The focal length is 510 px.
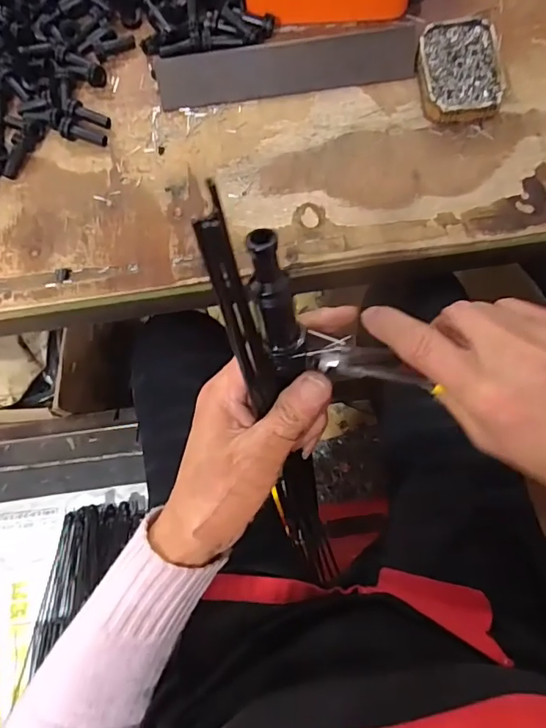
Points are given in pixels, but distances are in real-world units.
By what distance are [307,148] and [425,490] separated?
1.027 ft

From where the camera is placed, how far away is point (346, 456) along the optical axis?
1.047 meters

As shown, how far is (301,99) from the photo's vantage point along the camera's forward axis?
436 mm

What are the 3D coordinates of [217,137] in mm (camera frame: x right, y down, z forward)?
(-47, -193, 432)

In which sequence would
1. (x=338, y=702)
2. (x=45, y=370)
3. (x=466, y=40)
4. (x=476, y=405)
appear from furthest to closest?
(x=45, y=370), (x=466, y=40), (x=338, y=702), (x=476, y=405)

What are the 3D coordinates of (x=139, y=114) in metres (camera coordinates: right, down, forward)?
(-0.117, -0.219, 0.446)

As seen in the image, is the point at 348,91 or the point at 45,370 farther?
the point at 45,370

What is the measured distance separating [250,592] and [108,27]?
1.706 ft

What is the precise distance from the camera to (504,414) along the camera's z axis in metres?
0.229

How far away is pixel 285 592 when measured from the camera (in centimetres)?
43.3

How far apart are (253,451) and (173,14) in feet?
1.366

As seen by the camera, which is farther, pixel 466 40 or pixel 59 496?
pixel 59 496

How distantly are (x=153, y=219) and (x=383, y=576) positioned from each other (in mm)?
376

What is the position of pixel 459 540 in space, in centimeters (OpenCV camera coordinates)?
(15.8, 15.0, 43.0)

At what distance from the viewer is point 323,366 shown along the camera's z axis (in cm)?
24.7

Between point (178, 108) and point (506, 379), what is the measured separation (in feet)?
1.203

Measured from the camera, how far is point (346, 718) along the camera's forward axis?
10.04 inches

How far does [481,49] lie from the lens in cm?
41.2

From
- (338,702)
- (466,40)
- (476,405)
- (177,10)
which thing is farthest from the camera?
(177,10)

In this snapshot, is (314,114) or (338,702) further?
(314,114)

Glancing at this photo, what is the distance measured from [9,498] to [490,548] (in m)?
1.037

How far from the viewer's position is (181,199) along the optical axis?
0.421 m

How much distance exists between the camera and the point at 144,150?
1.427 feet
